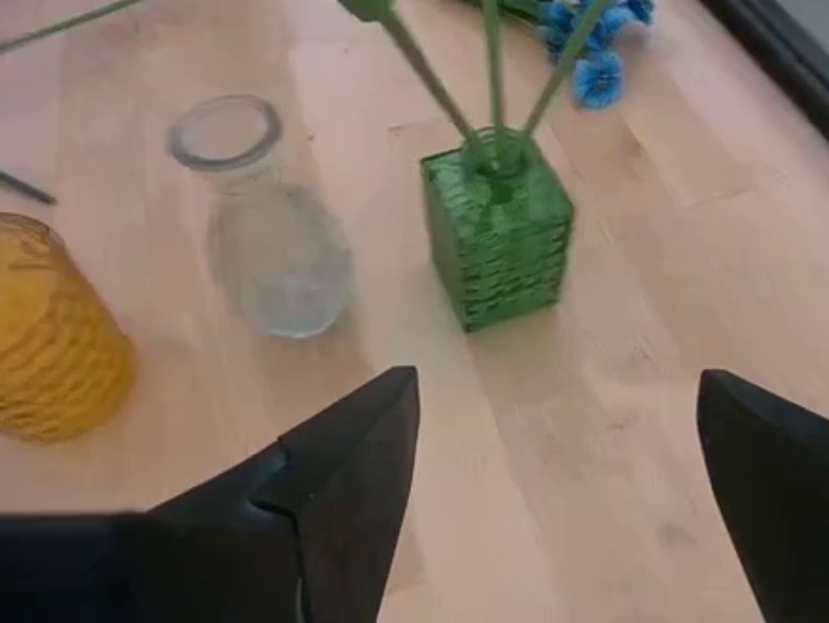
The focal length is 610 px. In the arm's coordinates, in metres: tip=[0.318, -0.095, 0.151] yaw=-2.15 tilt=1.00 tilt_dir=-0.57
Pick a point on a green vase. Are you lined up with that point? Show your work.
Green vase: at (496, 228)
Going straight down, the gripper lands at: (538, 576)
Offset right in the image ≈ -0.016 m
Offset up in the image ≈ 0.112 m
Image right, in the arm's axes = (cos(yaw), sin(yaw)) = (cos(-2.15), sin(-2.15)) = (-0.547, -0.837)
Image up, in the arm's axes = (-sin(yaw), cos(yaw)) = (0.837, -0.547)
Move = offset right × image right + offset up × image up = -0.016 × (-0.547, -0.837) + 0.112 × (0.837, -0.547) = (0.102, -0.048) m
New position = tip + move = (0.318, -0.095) + (0.102, -0.048) = (0.420, -0.143) m
Distance to move = √(0.102² + (-0.048)²) = 0.113 m
Lined up (within 0.02 m)? 0.113 ≥ 0.02, so no
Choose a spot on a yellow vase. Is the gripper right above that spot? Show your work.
Yellow vase: at (0, 328)
Going straight down, the gripper lands at: (538, 576)
Offset right in the image ≈ -0.182 m
Offset up in the image ≈ 0.059 m
Image right, in the arm's axes = (cos(yaw), sin(yaw)) = (cos(-2.15), sin(-2.15)) = (-0.547, -0.837)
Image up, in the arm's axes = (-sin(yaw), cos(yaw)) = (0.837, -0.547)
Move = offset right × image right + offset up × image up = -0.182 × (-0.547, -0.837) + 0.059 × (0.837, -0.547) = (0.149, 0.120) m
New position = tip + move = (0.318, -0.095) + (0.149, 0.120) = (0.467, 0.025) m
Distance to move = √(0.149² + 0.120²) = 0.191 m
Lined up (within 0.02 m)? 0.191 ≥ 0.02, so no
